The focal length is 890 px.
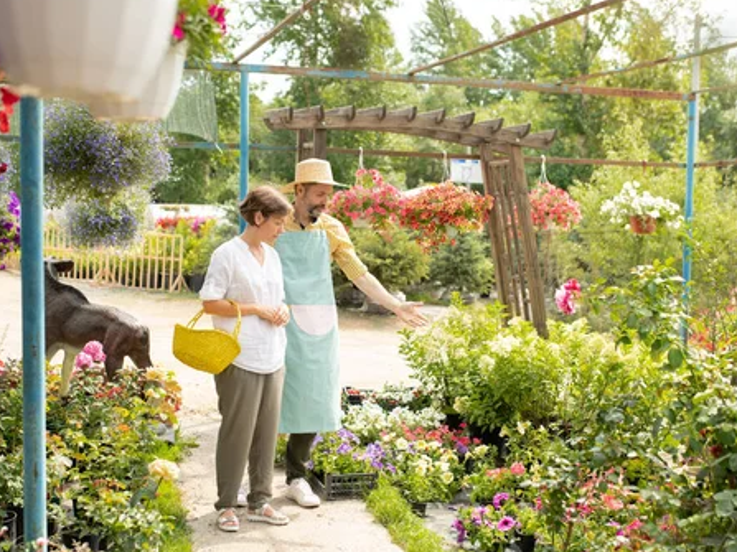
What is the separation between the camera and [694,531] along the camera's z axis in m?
2.43

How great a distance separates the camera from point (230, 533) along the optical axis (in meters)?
3.63

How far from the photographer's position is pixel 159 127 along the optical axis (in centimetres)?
405

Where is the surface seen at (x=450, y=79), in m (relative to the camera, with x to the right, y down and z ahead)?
(0.49, -1.17, 5.37)

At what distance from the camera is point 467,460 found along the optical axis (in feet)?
14.8

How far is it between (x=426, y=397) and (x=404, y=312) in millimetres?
1498

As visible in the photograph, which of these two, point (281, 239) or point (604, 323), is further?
point (604, 323)

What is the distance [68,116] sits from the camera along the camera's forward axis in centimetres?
371

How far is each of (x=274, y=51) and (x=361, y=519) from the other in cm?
1499

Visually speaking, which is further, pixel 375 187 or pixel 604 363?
pixel 375 187

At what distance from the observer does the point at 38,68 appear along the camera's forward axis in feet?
2.65

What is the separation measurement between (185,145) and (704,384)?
3.44 m

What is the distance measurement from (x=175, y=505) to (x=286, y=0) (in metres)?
15.4

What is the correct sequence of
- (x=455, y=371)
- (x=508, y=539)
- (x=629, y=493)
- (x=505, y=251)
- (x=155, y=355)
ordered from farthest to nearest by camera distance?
(x=155, y=355) → (x=505, y=251) → (x=455, y=371) → (x=508, y=539) → (x=629, y=493)

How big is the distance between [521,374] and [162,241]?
10864mm

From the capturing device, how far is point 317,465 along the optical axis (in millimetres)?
4307

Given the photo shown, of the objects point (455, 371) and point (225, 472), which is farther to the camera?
point (455, 371)

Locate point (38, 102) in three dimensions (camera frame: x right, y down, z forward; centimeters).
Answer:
(-71, -38, 191)

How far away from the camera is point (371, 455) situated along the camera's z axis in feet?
13.9

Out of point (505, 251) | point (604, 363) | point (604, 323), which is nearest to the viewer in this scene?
point (604, 363)

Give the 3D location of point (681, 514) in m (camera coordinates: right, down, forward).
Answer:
(0.85, 0.65, 2.45)

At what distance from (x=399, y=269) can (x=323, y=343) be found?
884 centimetres

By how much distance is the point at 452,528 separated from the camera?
3.81 m
